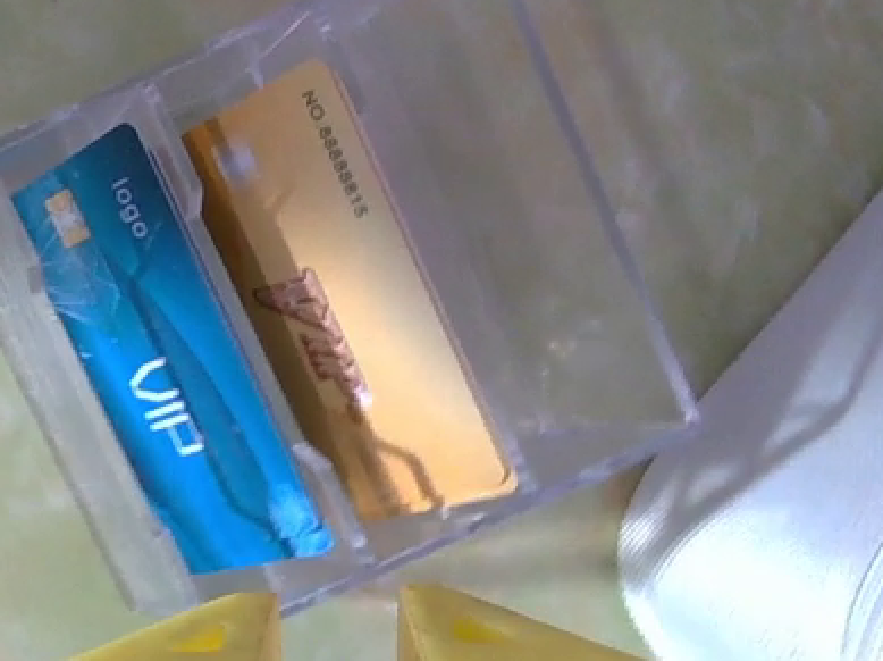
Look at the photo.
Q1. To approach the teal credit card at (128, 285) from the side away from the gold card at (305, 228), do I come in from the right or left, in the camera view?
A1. left

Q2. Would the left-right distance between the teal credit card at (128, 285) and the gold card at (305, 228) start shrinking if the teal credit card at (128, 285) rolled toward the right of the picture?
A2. yes

